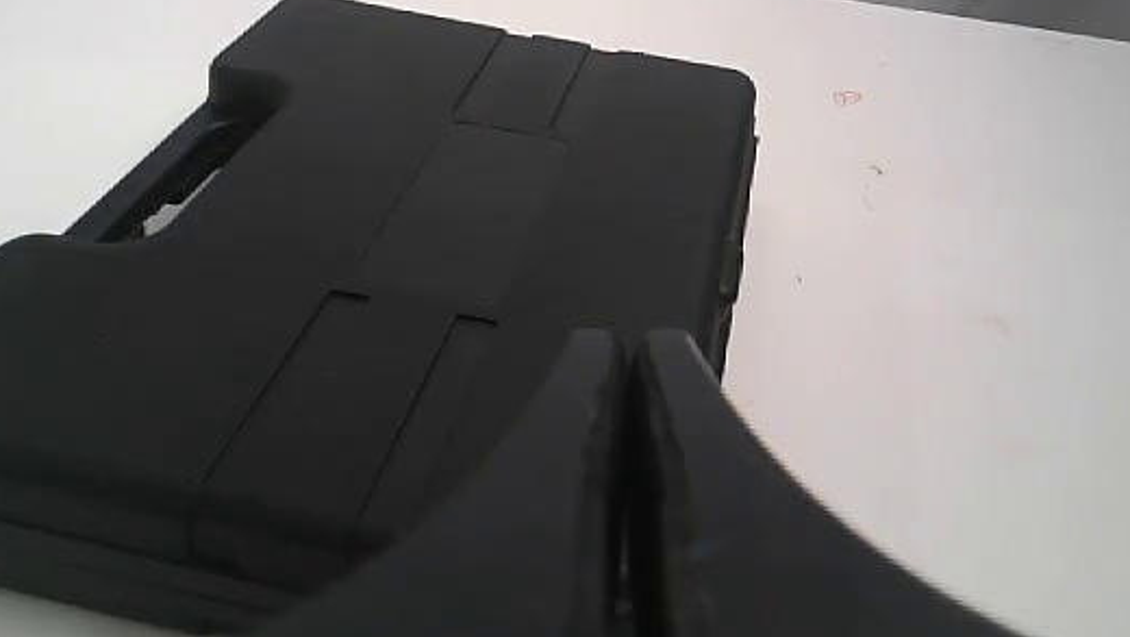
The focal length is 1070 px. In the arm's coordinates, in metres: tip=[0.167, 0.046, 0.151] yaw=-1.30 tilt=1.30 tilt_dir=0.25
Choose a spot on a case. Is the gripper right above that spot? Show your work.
Case: pixel (353, 296)
Where the gripper would land: below the image
Offset right in the image ≈ -0.063 m
Offset up in the image ≈ 0.145 m
Image right, in the arm's axes = (cos(yaw), sin(yaw)) = (cos(-1.30), sin(-1.30)) = (0.267, -0.964)
Image up, in the arm's axes = (-sin(yaw), cos(yaw)) = (0.964, 0.267)
Move = offset right × image right + offset up × image up = -0.063 × (0.267, -0.964) + 0.145 × (0.964, 0.267) = (0.123, 0.099) m
Goal = tip + move = (0.167, 0.046) + (0.123, 0.099) = (0.290, 0.145) m
Length of the move = √(0.123² + 0.099²) = 0.158 m
Lined up (within 0.02 m)? 0.158 ≥ 0.02, so no
